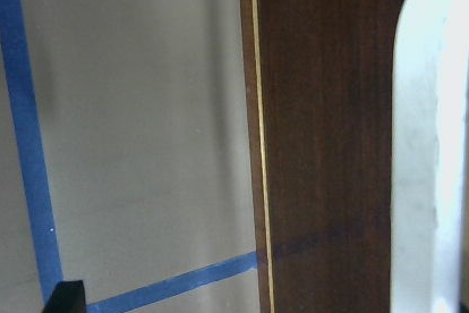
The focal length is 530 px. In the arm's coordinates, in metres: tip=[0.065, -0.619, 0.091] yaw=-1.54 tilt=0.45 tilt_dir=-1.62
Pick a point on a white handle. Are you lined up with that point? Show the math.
White handle: pixel (426, 167)
Where the gripper would land: (142, 198)
Error right in the image ~ 0.022 m
Error up in the image ~ 0.046 m
Image right, in the arm's axes = (cos(yaw), sin(yaw)) = (cos(-1.54), sin(-1.54)) = (0.031, -1.000)
Image up, in the arm's axes = (-sin(yaw), cos(yaw)) = (1.000, 0.031)
Move = error right * image right + error up * image up = 0.022 * (0.031, -1.000) + 0.046 * (1.000, 0.031) = (0.047, -0.021) m
Target = tip + move = (0.065, -0.619) + (0.047, -0.021) = (0.112, -0.640) m
Length of the move = sqrt(0.047**2 + (-0.021)**2) = 0.051 m
Lined up (within 0.02 m)? 0.051 >= 0.02, so no
